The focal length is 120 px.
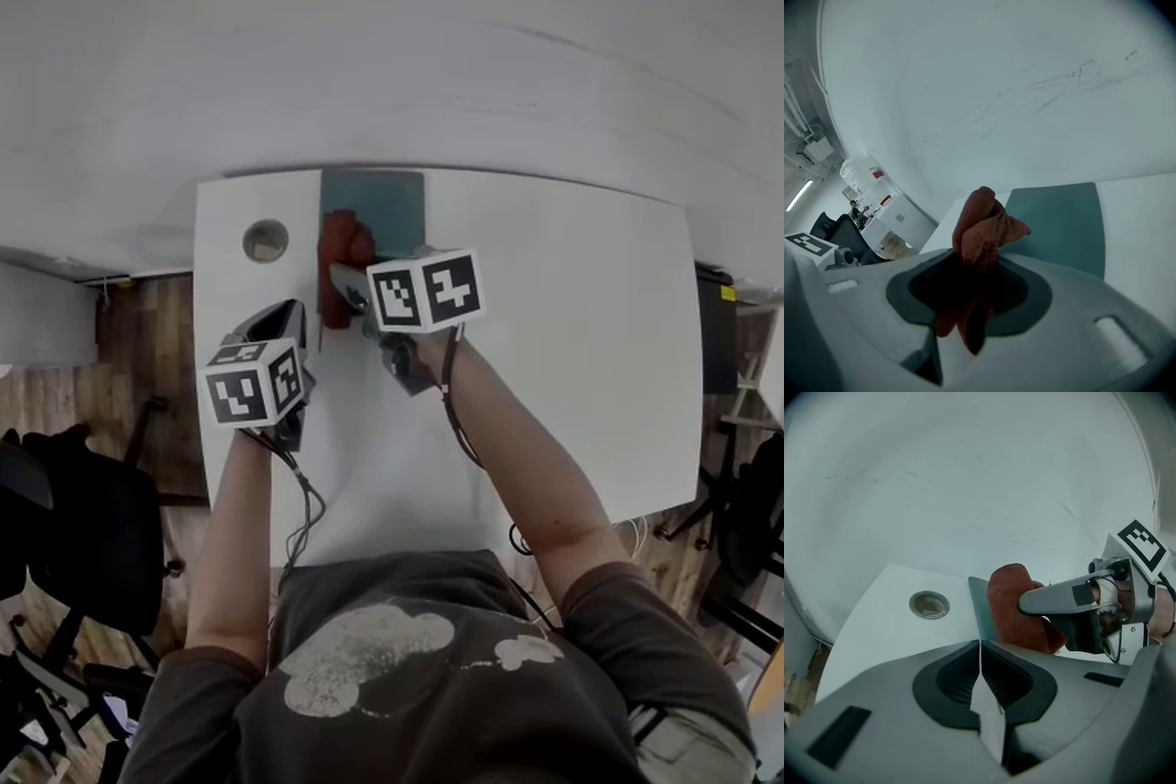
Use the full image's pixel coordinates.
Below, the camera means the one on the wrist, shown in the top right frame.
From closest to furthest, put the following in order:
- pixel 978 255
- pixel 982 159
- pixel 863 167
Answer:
pixel 978 255 → pixel 982 159 → pixel 863 167

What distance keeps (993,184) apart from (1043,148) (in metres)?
0.15

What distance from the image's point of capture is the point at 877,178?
0.73 m

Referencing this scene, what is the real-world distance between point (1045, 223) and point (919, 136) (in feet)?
1.27

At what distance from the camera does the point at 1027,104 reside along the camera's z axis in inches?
5.78

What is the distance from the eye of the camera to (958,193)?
42.3 centimetres

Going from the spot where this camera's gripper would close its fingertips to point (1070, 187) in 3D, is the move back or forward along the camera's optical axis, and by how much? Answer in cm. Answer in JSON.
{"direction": "forward", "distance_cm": 6.4}

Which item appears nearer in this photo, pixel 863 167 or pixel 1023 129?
pixel 1023 129

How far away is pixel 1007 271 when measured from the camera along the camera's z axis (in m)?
0.07

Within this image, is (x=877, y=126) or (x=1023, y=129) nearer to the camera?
(x=1023, y=129)

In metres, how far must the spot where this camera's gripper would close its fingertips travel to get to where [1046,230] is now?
0.12

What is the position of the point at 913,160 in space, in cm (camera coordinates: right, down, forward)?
(-27.5, -14.9, 41.7)

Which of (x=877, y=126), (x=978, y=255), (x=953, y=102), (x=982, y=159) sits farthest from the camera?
(x=877, y=126)

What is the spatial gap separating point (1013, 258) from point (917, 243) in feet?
3.58

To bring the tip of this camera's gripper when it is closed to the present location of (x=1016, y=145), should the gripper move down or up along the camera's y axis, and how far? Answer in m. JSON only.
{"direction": "up", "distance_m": 0.146}

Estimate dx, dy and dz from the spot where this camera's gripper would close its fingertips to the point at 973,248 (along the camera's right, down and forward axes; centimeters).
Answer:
(1.5, -0.7, -1.4)

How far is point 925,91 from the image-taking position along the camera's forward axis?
7.30 inches

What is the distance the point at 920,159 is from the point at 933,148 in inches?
4.44

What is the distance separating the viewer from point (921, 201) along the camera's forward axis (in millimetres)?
747

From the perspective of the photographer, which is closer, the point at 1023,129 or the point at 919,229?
the point at 1023,129

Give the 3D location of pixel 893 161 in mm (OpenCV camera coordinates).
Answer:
(-482, -197, 522)

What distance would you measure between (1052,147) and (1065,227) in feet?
0.43

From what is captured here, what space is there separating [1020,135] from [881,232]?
9.440 ft

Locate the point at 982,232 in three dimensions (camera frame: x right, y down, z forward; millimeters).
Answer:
(2, 31, 97)

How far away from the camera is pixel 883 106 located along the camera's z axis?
0.834ft

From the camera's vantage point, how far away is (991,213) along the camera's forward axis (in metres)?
0.11

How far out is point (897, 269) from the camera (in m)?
0.05
